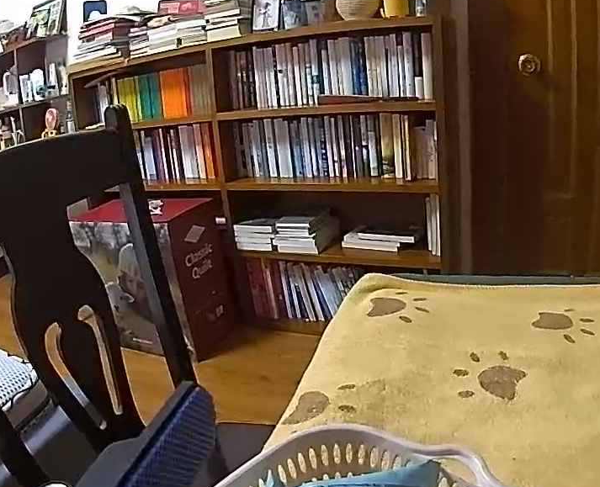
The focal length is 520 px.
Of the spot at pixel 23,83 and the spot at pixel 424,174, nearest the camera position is the spot at pixel 424,174.
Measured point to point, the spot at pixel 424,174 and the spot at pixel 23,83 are 2.14 m apart.
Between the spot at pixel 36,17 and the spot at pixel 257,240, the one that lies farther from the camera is the spot at pixel 36,17.
